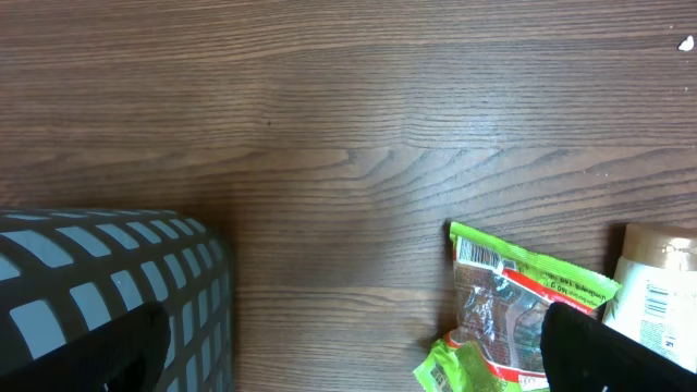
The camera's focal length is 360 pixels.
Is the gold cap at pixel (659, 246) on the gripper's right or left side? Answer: right
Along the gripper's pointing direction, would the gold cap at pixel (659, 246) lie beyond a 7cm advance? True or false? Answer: true
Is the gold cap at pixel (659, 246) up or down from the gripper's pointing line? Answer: down
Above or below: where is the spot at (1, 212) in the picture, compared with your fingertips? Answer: above
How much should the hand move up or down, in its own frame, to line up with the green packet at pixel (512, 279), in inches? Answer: down by 4.1in
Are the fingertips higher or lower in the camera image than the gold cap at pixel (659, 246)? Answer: lower
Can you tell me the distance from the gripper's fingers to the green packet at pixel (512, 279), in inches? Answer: 8.7in
